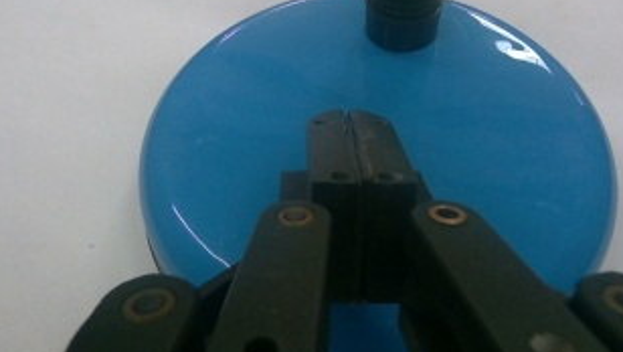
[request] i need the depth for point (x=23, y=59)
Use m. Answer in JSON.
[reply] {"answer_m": 0.189}
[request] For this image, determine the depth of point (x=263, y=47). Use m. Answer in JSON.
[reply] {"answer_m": 0.148}
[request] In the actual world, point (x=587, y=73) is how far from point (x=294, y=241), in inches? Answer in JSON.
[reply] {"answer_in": 6.1}
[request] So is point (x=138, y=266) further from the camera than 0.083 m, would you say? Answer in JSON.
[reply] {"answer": true}
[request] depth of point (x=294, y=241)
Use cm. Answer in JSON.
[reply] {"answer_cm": 6.8}
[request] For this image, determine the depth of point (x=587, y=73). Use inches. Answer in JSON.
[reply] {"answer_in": 6.6}
